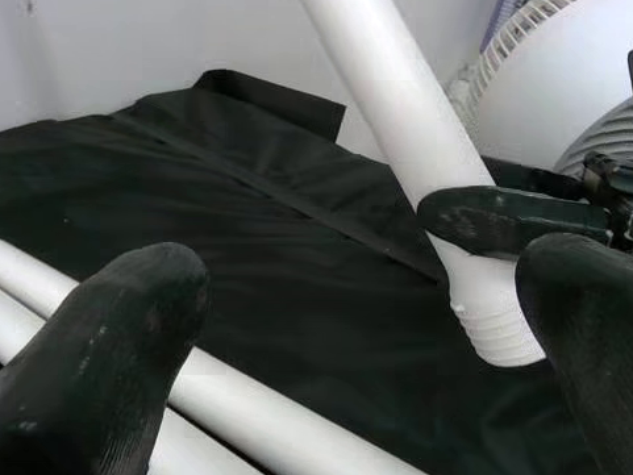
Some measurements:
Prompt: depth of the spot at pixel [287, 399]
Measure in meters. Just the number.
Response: 0.25

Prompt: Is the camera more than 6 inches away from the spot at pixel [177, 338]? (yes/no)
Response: No.

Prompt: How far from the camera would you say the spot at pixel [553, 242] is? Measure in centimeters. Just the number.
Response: 9

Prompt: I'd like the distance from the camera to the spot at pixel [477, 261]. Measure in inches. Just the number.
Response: 9

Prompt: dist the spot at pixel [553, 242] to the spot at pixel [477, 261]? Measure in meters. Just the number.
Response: 0.13

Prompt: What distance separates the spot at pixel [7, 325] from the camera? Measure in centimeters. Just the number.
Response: 26

